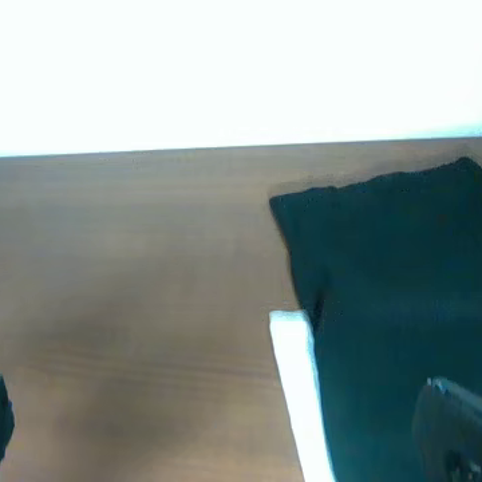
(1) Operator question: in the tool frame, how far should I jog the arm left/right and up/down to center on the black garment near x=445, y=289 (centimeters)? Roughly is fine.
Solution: right: 22cm and down: 14cm
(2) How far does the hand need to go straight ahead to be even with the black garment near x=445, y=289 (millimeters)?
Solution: 280mm
